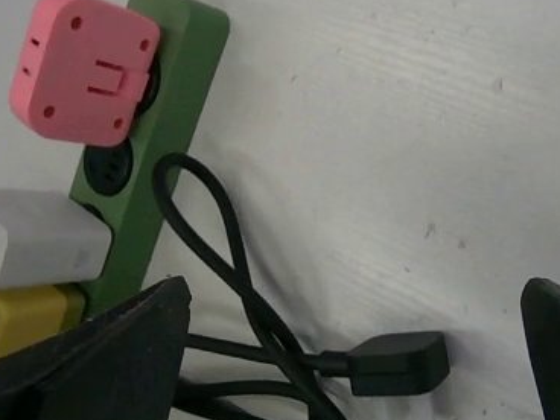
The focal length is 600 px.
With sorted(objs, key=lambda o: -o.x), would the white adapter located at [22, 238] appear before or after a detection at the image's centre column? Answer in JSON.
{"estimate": "after"}
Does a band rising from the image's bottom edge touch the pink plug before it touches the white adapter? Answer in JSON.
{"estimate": "no"}
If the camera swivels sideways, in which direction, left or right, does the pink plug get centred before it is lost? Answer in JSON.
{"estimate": "left"}
